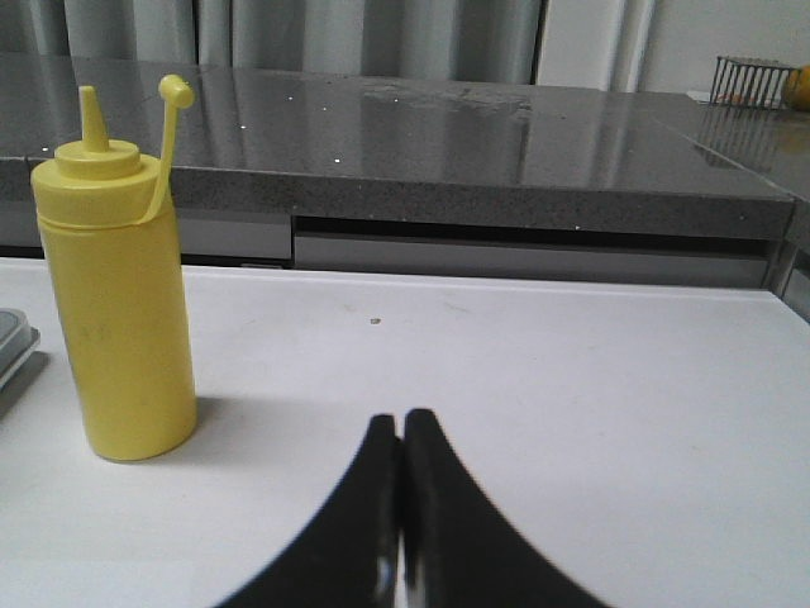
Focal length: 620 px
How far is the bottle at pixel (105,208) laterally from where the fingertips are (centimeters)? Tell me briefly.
Estimate: 14.3 cm to the left.
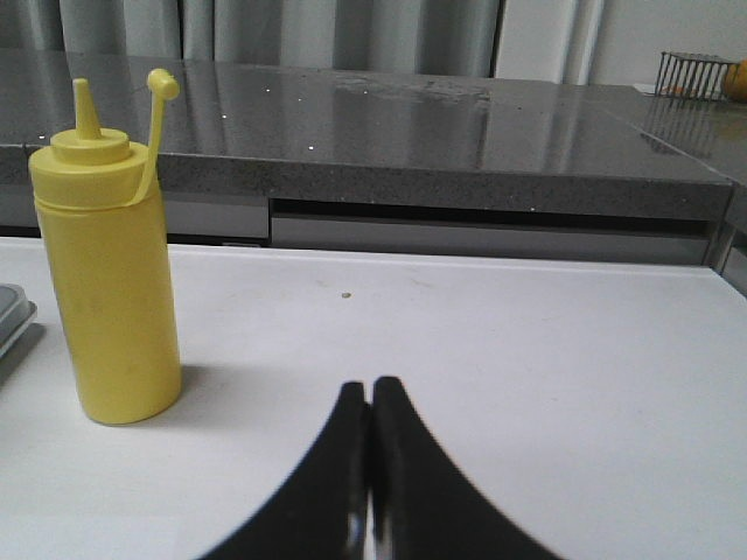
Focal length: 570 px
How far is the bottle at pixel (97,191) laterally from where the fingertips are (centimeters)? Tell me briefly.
Estimate: 14.2 cm to the left.
